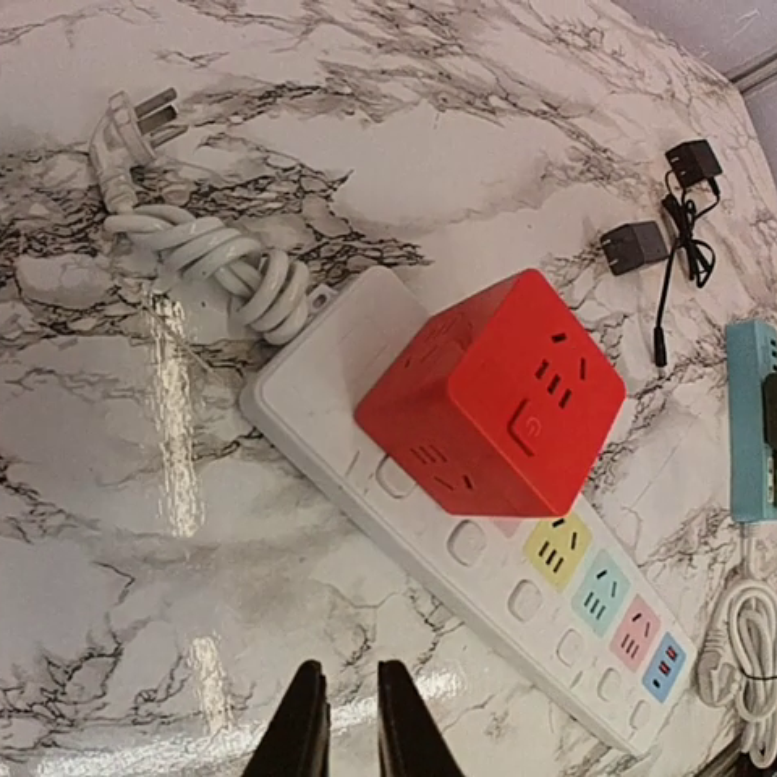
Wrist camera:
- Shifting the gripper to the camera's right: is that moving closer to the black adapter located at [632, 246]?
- Yes.
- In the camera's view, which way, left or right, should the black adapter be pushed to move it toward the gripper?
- Left.
